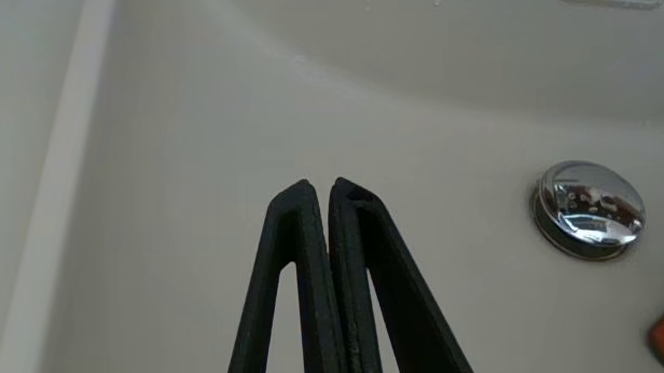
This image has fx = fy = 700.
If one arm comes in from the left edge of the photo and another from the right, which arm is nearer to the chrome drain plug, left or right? Right
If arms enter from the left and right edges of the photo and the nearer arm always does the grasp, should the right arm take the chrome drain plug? Yes
